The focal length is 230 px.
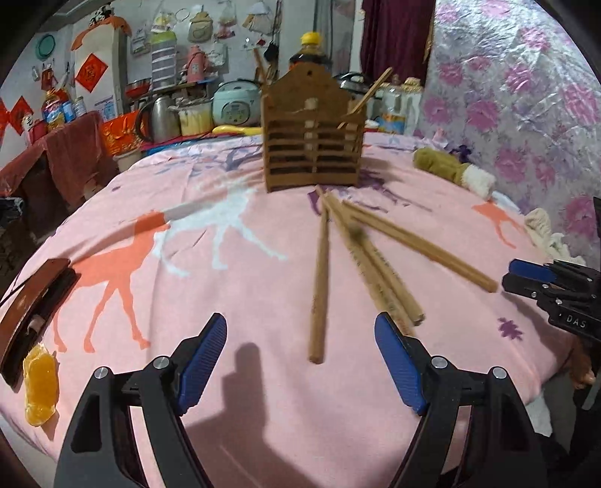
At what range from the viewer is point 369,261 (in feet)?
0.641

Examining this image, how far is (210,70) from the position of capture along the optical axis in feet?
5.030

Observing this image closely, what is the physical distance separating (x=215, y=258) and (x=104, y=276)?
119 mm

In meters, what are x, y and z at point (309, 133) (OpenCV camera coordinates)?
(0.010, -0.164, 0.281)

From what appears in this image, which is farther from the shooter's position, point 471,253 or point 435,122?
point 435,122

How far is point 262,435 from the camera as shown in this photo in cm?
8.6

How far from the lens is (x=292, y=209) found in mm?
269

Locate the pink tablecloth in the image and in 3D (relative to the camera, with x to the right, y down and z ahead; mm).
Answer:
(233,285), at (-52, 23, 169)

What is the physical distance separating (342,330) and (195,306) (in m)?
0.103

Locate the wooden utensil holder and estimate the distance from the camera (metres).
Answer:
(313,135), 0.283 metres

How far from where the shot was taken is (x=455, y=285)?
0.175 metres

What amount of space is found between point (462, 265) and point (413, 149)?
0.612 m

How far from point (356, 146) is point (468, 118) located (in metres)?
0.562

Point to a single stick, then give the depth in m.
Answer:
(319,285), 0.173 m

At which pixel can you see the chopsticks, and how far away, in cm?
[379,270], 18.6 cm

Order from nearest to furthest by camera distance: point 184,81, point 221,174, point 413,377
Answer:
point 413,377 < point 221,174 < point 184,81

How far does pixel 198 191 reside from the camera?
0.306 metres

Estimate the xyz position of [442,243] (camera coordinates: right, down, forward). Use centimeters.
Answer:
(15.9, -1.4, 22.8)

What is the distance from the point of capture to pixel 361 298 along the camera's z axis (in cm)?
16.5

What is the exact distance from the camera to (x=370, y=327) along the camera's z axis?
0.474 feet

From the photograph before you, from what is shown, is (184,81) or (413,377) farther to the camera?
(184,81)
